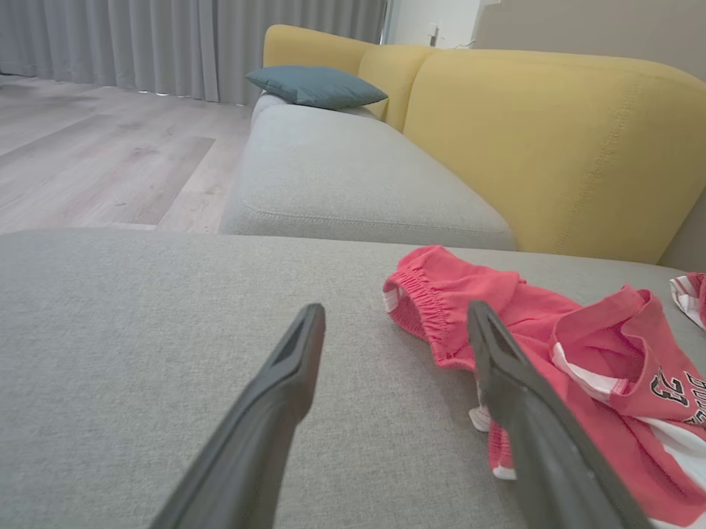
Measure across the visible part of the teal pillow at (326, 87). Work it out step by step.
Actual span ≈ 65.5 cm
Edge pixels: (246, 75), (387, 97)
Span in the image = √((387 - 246)² + (97 - 75)²) = 143 px
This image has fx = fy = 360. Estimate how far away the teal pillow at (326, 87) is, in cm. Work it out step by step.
Depth = focal length × actual span / span in the image = 360 × 65.5 / 143 = 164.9 cm
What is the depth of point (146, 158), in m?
1.609
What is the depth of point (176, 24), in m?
2.820
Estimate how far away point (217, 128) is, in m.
2.355
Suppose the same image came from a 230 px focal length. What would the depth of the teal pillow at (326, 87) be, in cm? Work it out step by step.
Depth = focal length × actual span / span in the image = 230 × 65.5 / 143 = 105.3 cm
